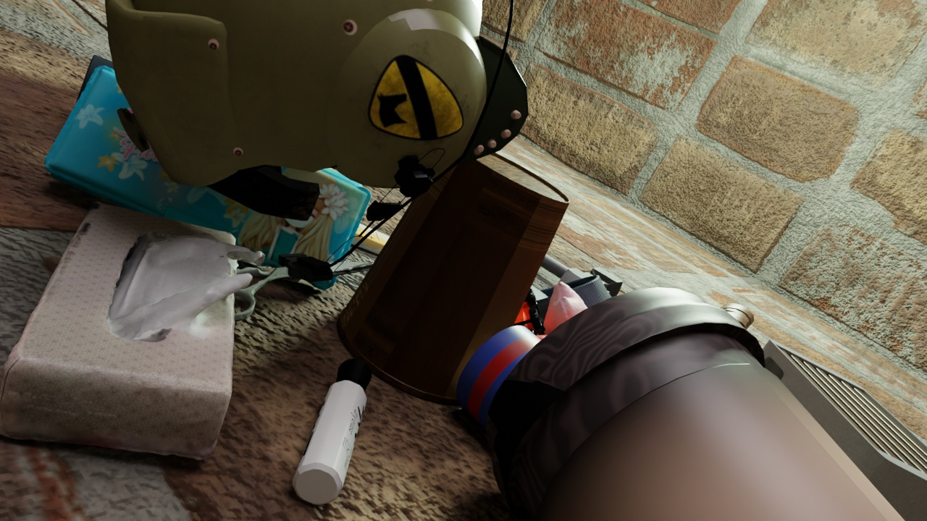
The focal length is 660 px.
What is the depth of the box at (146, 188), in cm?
55.4
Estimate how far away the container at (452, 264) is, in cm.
51.5
